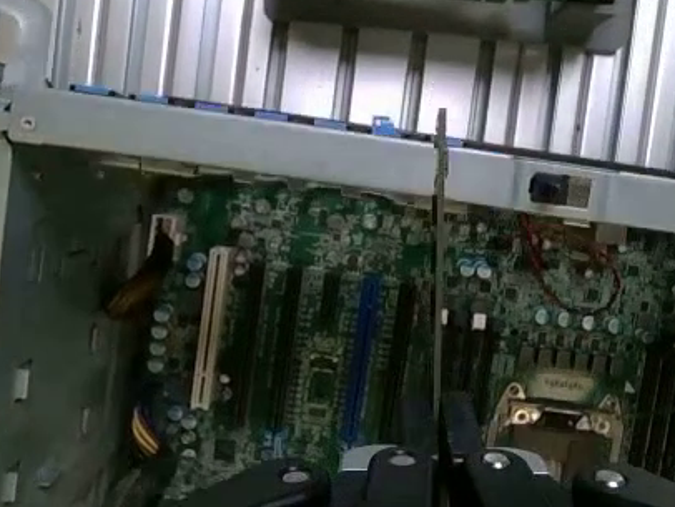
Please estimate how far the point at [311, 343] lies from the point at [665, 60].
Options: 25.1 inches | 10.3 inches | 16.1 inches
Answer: 10.3 inches
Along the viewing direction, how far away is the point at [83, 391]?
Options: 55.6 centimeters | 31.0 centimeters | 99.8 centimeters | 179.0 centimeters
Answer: 31.0 centimeters
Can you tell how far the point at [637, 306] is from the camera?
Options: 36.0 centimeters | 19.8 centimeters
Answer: 36.0 centimeters
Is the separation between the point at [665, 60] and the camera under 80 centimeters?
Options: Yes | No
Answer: Yes
